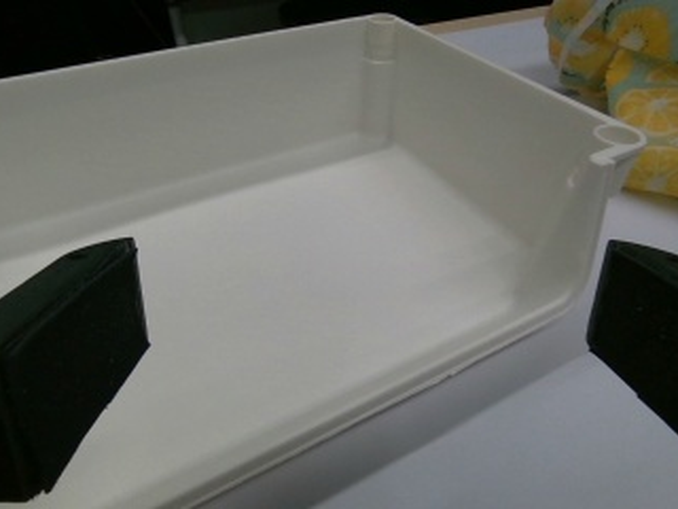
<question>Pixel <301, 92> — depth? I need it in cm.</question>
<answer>roughly 29.5 centimetres</answer>
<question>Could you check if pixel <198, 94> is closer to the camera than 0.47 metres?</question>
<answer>yes</answer>
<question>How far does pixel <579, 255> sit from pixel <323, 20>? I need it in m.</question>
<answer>roughly 1.177 metres</answer>
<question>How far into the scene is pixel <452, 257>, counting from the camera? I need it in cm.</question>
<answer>roughly 24.4 centimetres</answer>
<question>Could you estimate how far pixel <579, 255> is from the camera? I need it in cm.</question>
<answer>roughly 18.5 centimetres</answer>
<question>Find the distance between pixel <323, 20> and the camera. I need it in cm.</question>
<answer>roughly 118.3 centimetres</answer>
